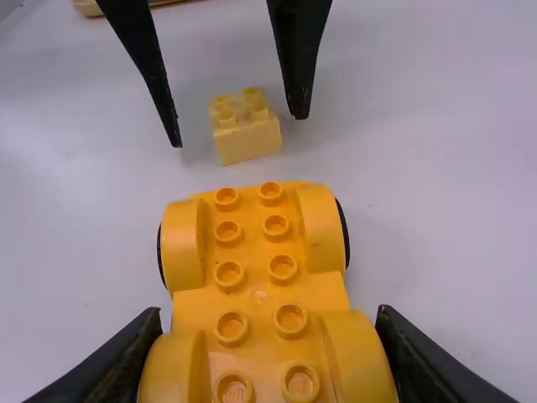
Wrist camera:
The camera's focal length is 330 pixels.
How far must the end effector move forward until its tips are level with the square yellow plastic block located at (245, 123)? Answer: It's 90 millimeters.
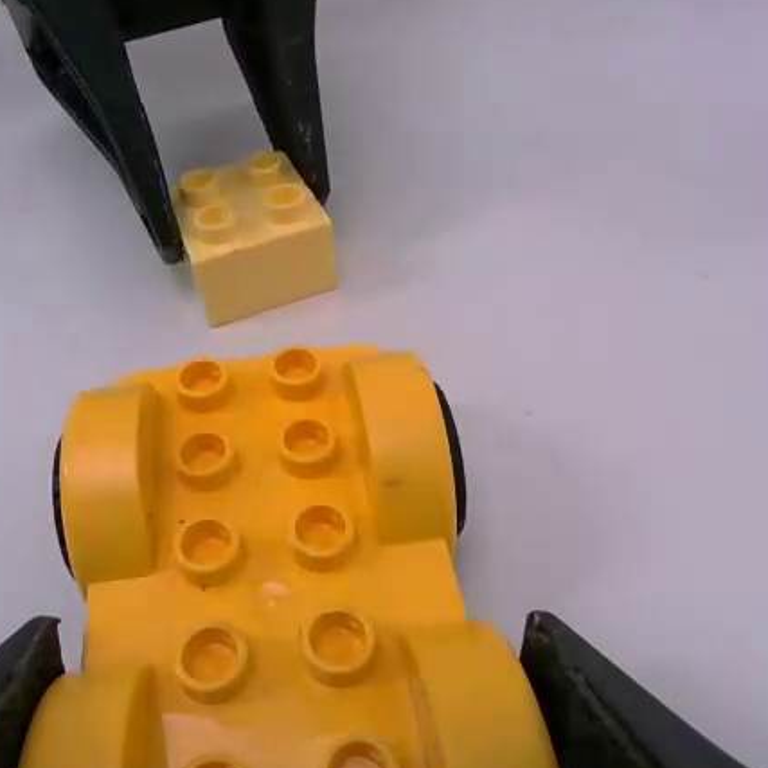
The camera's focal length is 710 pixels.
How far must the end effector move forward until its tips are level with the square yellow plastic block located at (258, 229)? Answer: It's 89 millimeters.
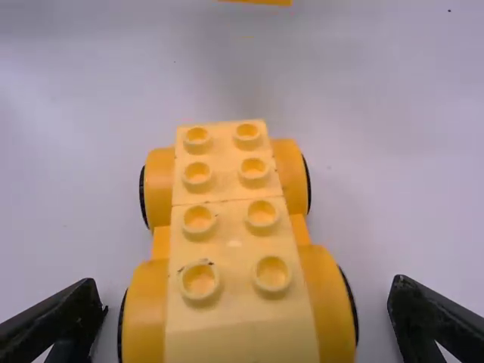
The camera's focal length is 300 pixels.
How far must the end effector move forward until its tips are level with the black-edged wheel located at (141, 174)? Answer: It's 31 millimeters.
